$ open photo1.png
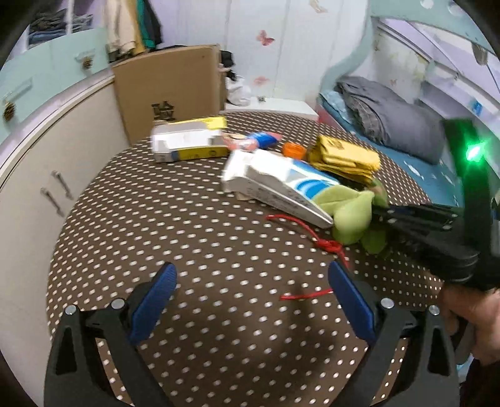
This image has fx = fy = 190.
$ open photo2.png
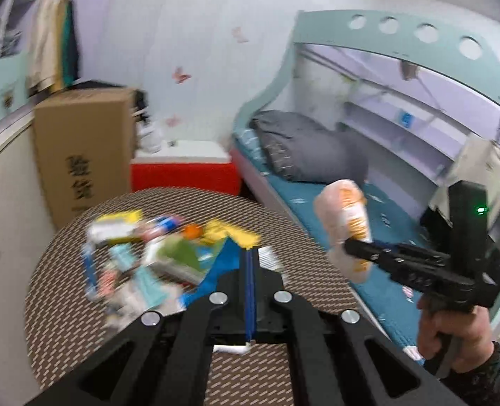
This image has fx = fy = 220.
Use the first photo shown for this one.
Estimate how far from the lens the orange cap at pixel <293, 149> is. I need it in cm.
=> In camera coordinates, the orange cap at pixel <293, 149> has a depth of 24.8 centimetres.
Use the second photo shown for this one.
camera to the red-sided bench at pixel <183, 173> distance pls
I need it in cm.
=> The image puts the red-sided bench at pixel <183, 173> at a depth of 134.1 centimetres.
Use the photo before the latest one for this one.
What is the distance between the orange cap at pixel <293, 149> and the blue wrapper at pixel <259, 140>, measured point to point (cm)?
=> From the orange cap at pixel <293, 149> to the blue wrapper at pixel <259, 140> it is 4.9 centimetres.
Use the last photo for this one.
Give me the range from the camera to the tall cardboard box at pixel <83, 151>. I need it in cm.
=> From the lens, the tall cardboard box at pixel <83, 151> is about 66.9 centimetres away.
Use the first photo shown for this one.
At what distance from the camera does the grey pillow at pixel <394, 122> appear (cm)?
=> Judging by eye, the grey pillow at pixel <394, 122> is 82.5 centimetres from the camera.
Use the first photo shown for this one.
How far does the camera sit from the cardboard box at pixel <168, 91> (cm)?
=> The distance between the lens and the cardboard box at pixel <168, 91> is 62.4 centimetres.
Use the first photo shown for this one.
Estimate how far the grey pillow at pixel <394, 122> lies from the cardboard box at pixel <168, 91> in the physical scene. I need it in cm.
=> Taking depth into account, the cardboard box at pixel <168, 91> and the grey pillow at pixel <394, 122> are 120.2 centimetres apart.
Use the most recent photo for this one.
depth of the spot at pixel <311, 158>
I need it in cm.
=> The spot at pixel <311, 158> is at a depth of 129.9 centimetres.
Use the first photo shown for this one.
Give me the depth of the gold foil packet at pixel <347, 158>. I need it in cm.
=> The gold foil packet at pixel <347, 158> lies at roughly 20.0 centimetres from the camera.
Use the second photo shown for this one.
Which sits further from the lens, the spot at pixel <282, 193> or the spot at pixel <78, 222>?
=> Out of the spot at pixel <78, 222> and the spot at pixel <282, 193>, the one further from the camera is the spot at pixel <282, 193>.
